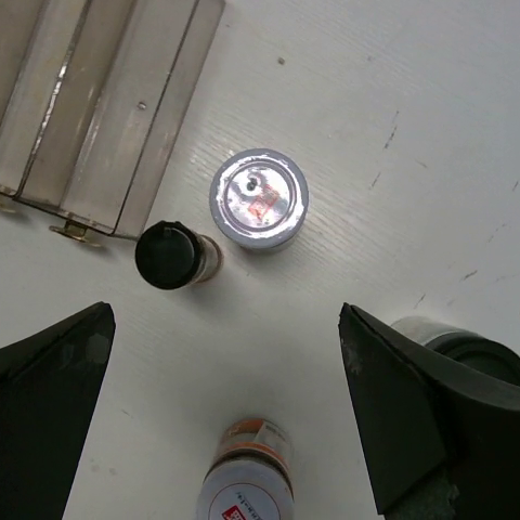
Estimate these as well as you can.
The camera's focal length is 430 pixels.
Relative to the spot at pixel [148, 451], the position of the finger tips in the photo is higher.
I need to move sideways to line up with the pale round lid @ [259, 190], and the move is 1.5 cm right.
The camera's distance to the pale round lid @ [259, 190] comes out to 25.9 cm.
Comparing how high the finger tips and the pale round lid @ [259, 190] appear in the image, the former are lower.
